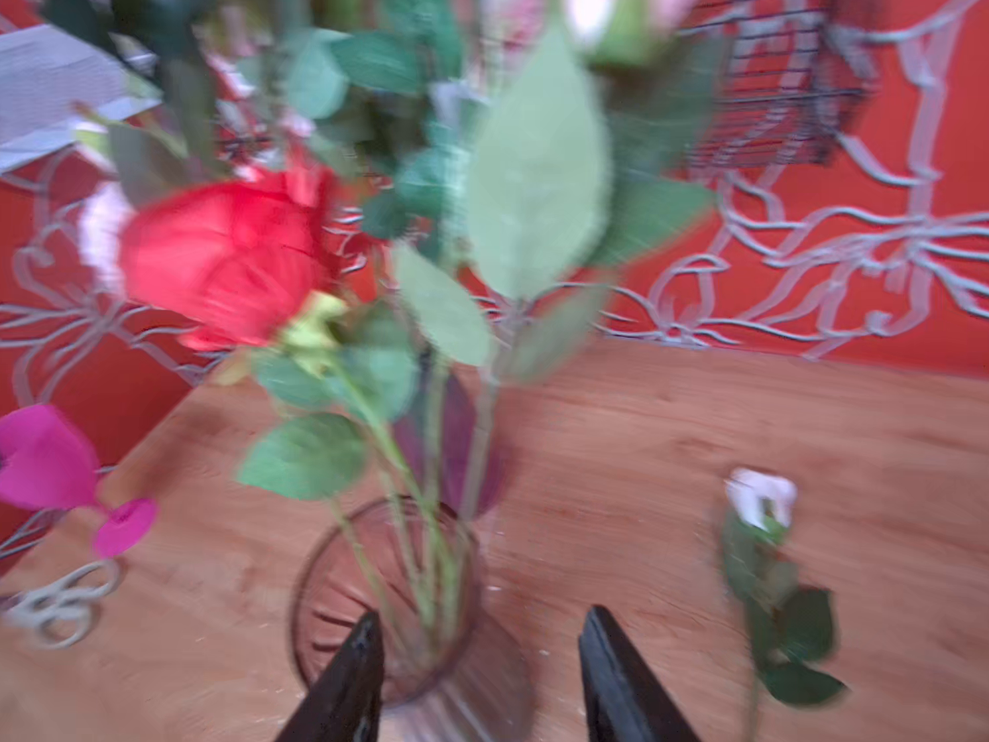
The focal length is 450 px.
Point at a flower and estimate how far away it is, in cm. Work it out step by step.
Position in the image: (224, 258)
Edges: (129, 292), (322, 242)
Apparent size = √((322 − 129)² + (292 − 242)²) = 199 px
Real size ≈ 6.4 cm
Distance = focal length × real size ÷ apparent size = 450 × 6.4 ÷ 199 = 14.5 cm
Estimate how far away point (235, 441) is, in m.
0.62
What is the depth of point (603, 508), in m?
0.46
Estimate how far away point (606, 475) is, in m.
0.48
